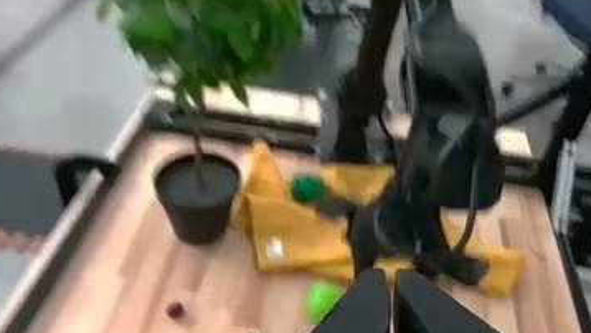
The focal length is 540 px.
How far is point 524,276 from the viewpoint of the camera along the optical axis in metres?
0.786

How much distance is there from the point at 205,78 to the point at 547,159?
66.3cm

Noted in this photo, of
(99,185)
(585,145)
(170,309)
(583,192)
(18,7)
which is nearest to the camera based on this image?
(170,309)

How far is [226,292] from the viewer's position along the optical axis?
0.732 metres

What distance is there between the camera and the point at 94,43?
2.964 m

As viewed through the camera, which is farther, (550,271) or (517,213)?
(517,213)

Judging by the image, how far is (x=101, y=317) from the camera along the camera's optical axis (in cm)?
69.3

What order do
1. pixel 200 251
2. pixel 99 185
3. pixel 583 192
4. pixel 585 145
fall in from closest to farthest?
pixel 200 251
pixel 99 185
pixel 583 192
pixel 585 145

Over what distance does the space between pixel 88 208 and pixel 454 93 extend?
1.904ft

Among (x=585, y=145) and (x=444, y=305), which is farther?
(x=585, y=145)

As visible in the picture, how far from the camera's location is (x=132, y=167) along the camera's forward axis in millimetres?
924

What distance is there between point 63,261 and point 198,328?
0.716ft

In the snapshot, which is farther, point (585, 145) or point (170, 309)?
point (585, 145)

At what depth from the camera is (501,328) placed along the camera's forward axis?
2.321 feet

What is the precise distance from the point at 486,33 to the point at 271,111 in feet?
9.079

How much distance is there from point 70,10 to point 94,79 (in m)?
0.777

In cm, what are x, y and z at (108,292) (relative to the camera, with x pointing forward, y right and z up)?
(72.3, -24.5, -16.8)

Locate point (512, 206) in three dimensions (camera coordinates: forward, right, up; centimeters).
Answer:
(91.0, 38.5, -7.1)

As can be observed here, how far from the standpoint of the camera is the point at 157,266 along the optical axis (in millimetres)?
762

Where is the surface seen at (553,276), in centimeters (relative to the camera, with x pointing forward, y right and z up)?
(79.0, 40.4, -17.1)

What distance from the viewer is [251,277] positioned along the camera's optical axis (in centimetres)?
75.5

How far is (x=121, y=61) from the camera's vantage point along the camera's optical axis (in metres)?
2.839

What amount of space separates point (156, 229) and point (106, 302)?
0.455 feet
